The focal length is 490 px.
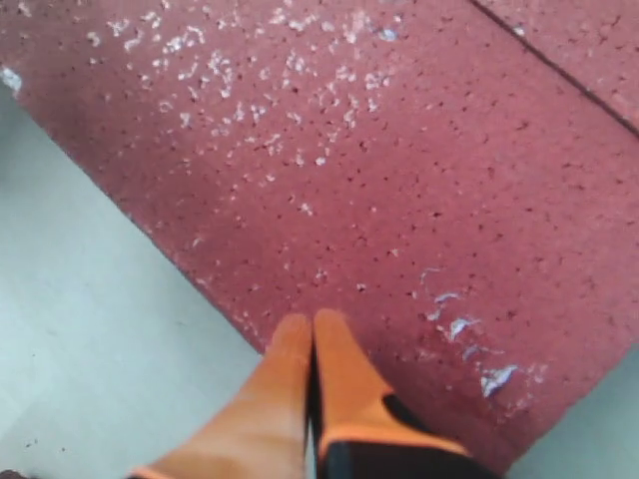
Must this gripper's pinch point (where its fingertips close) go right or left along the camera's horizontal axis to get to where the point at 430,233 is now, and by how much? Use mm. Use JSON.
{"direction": "right", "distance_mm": 33}

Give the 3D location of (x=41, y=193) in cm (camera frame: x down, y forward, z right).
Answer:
(-1.1, 21.8, -12.2)

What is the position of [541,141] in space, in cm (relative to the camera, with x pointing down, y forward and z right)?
(-2.2, 13.7, 6.2)

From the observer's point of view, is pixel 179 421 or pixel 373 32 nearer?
pixel 373 32

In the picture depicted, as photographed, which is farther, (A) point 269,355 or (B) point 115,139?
(B) point 115,139

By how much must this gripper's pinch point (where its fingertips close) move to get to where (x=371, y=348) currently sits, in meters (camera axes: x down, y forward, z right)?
(0.005, 0.022, 0.016)

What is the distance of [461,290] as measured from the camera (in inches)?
5.45

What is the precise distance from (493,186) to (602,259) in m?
0.034

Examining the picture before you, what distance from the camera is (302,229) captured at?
147 millimetres

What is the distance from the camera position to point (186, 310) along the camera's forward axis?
204 mm

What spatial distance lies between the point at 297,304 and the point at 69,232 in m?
0.124

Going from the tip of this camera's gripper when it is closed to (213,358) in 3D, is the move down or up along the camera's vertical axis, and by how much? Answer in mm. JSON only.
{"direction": "down", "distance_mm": 25}

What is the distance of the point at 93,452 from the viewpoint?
209 mm

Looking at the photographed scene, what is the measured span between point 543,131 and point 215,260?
0.336 feet

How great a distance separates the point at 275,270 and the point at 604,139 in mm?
99

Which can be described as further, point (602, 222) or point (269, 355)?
point (602, 222)

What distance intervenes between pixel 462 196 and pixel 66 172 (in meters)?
0.170

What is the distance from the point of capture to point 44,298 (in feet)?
0.708

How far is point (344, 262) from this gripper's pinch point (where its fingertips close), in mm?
32

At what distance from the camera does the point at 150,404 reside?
20.5cm

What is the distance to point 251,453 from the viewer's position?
0.207 feet

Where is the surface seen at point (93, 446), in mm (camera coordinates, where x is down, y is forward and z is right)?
(96, 209, -94)

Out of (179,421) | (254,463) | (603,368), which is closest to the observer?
(254,463)

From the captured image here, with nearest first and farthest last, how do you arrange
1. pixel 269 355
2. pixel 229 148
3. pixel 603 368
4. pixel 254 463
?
pixel 254 463 < pixel 269 355 < pixel 603 368 < pixel 229 148

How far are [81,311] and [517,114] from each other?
7.35 inches

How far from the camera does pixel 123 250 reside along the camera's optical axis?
21.0cm

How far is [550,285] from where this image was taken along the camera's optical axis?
0.134 metres
